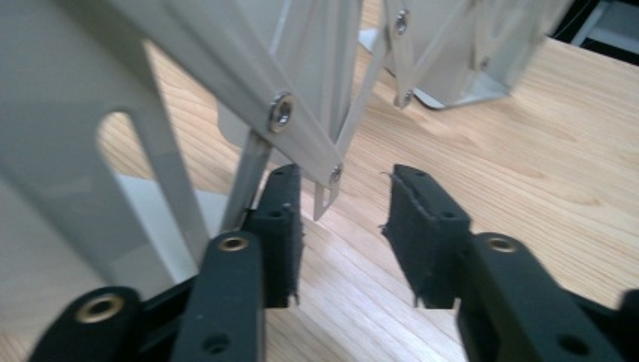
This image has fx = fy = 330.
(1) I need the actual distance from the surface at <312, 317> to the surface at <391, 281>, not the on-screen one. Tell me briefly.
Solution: ~4.1 centimeters
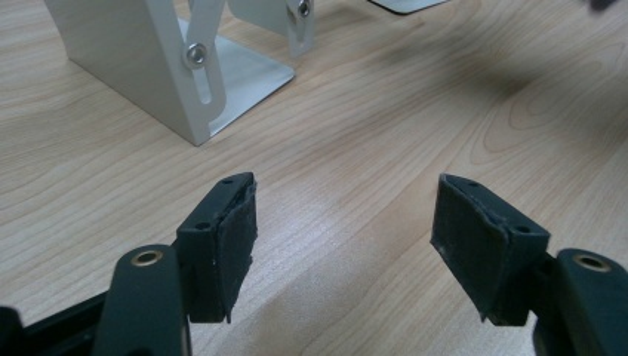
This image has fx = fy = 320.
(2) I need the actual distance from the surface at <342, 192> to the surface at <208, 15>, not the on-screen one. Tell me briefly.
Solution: ~9.5 centimeters
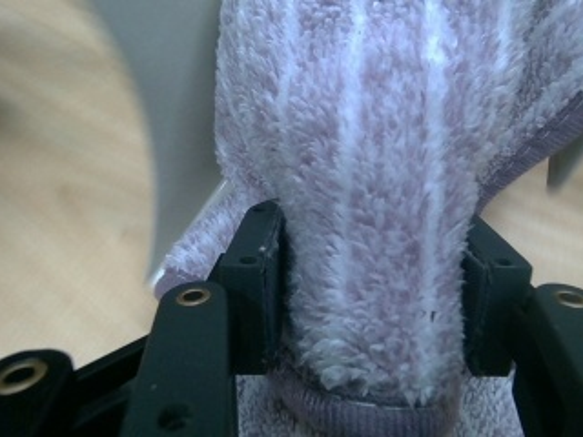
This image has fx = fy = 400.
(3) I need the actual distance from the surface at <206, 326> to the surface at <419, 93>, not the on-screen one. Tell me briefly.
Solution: ~5.9 centimeters
